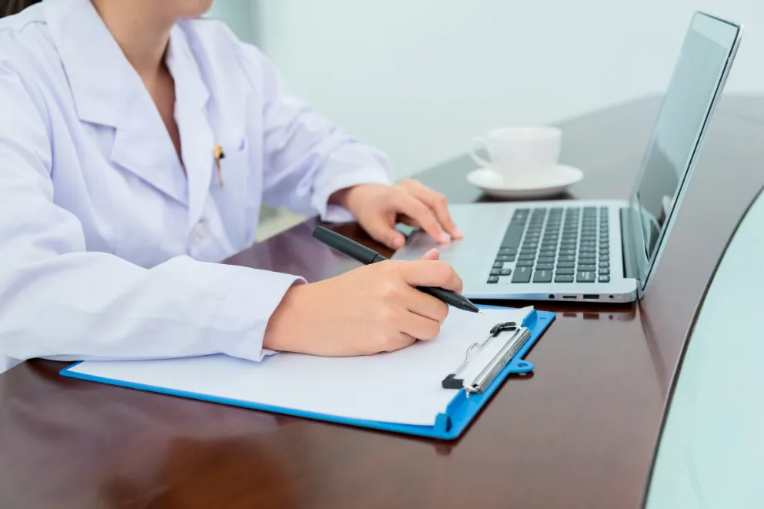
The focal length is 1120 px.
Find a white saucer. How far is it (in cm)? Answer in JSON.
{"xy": [525, 182], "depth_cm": 121.8}
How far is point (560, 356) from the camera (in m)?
0.790
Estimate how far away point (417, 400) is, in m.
0.739
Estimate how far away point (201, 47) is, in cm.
125.9
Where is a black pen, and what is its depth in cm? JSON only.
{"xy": [376, 257], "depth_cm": 92.1}
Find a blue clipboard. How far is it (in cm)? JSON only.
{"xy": [442, 425], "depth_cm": 70.9}
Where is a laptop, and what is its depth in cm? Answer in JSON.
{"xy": [595, 225], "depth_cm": 103.3}
